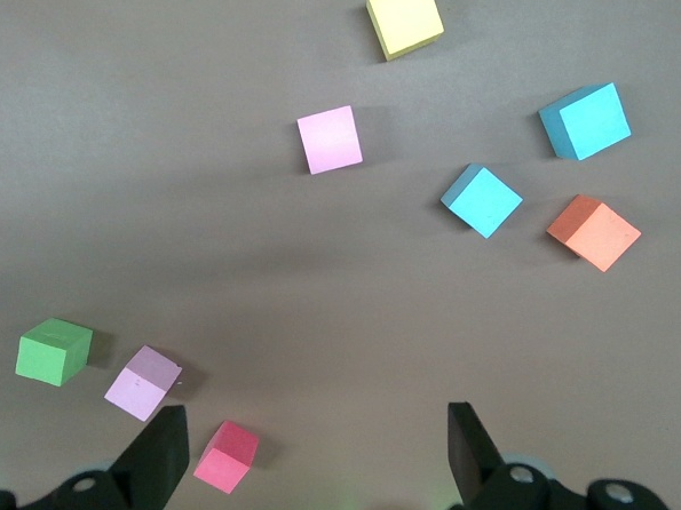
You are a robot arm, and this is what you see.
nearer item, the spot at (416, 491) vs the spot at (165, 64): The spot at (165, 64).
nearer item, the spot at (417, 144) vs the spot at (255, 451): The spot at (417, 144).
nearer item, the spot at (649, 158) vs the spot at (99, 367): The spot at (649, 158).
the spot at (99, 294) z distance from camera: 618 mm.
